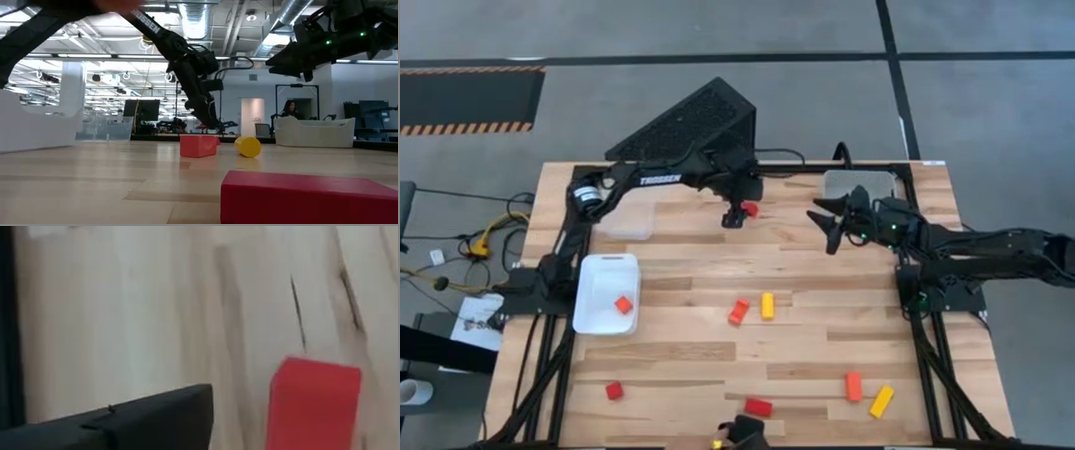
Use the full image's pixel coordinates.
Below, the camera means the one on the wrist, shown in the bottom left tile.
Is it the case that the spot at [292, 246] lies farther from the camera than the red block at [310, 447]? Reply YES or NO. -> YES
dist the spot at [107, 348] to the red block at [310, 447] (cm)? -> ~9.7 cm
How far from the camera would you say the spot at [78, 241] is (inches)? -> ~7.7 in
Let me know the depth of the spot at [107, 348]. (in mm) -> ~185 mm
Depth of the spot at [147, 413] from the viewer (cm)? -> ~8.2 cm
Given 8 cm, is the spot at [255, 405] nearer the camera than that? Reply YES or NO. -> NO
